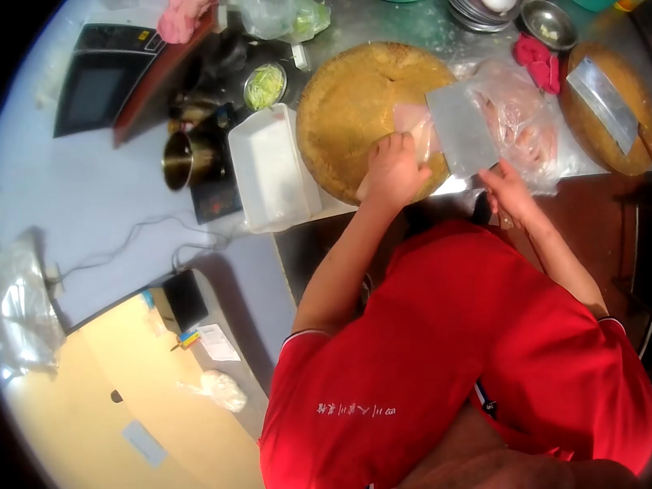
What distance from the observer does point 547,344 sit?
0.135 meters

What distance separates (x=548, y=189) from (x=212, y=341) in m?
1.058

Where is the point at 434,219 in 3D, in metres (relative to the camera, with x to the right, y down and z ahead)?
(0.597, -0.143, 1.302)

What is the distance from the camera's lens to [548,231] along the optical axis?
29.2 cm

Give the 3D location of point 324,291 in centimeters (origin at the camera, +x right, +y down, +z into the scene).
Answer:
(-0.2, 7.3, 38.7)

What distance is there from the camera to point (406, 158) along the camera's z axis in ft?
1.305

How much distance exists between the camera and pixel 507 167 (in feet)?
1.138

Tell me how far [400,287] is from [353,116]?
0.398m

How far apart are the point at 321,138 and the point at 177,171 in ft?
1.629

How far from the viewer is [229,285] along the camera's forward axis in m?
0.854

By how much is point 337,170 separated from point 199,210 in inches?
23.99

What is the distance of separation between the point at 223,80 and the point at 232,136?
27.0 cm

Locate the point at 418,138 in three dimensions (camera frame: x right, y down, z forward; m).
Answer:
(0.177, -0.211, 0.442)

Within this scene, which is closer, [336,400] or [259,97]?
[336,400]

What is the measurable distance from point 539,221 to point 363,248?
1.008 ft

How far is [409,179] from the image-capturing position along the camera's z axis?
39.8 centimetres

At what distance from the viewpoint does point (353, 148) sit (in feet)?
1.712

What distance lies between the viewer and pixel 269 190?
763 millimetres

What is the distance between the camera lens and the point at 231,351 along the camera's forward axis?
2.440 feet
